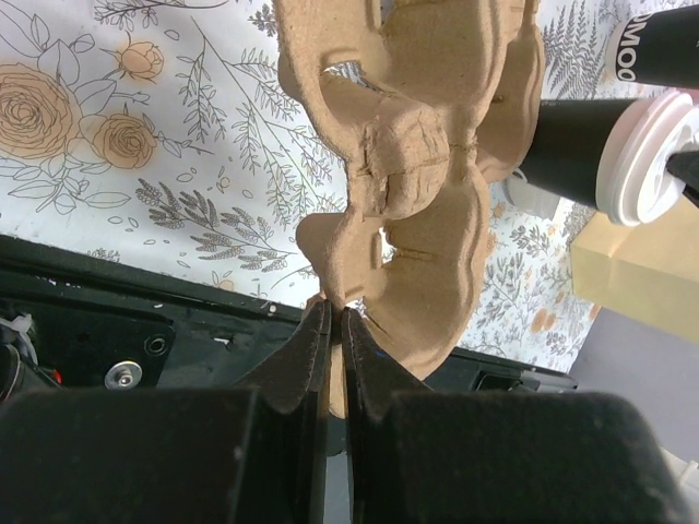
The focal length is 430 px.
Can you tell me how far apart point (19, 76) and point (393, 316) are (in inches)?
7.81

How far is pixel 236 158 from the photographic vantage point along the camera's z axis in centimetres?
25.1

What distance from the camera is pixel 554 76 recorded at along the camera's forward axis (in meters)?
0.43

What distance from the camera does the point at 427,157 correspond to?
0.494ft

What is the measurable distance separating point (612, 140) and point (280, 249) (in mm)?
230

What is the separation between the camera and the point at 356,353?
97mm

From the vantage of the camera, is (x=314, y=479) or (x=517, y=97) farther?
(x=517, y=97)

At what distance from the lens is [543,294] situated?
0.58 meters

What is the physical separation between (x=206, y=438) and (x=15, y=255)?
0.736ft

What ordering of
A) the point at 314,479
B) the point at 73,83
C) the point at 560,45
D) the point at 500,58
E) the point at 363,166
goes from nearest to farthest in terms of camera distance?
1. the point at 314,479
2. the point at 363,166
3. the point at 500,58
4. the point at 73,83
5. the point at 560,45

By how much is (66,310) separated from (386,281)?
0.17 metres

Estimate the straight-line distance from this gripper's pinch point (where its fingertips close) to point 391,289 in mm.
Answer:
73

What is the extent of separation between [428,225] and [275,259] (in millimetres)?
123

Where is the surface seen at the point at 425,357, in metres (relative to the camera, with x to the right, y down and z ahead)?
(0.041, 0.044, 0.206)

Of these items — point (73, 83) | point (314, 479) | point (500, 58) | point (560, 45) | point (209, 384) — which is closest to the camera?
point (314, 479)

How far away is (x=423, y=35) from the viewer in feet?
0.55

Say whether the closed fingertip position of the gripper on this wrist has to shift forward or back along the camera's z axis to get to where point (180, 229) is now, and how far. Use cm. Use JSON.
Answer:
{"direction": "forward", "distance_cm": 9.4}

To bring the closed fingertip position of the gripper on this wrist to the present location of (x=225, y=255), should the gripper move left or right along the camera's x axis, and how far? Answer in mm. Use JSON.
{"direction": "left", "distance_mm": 71}

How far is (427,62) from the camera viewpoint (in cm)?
17.1

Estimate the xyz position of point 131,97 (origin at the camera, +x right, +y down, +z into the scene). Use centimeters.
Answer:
(-10.2, -8.2, 20.7)

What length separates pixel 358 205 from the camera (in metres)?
0.14

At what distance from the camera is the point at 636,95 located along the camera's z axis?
56.9cm

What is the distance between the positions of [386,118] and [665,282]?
531 millimetres

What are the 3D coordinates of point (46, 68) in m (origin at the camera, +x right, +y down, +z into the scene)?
(-0.128, -0.086, 0.184)

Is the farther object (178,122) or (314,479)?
(178,122)

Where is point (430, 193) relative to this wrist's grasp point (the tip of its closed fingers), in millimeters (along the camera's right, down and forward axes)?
(34, -44, 8)

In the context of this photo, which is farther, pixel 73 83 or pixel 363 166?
pixel 73 83
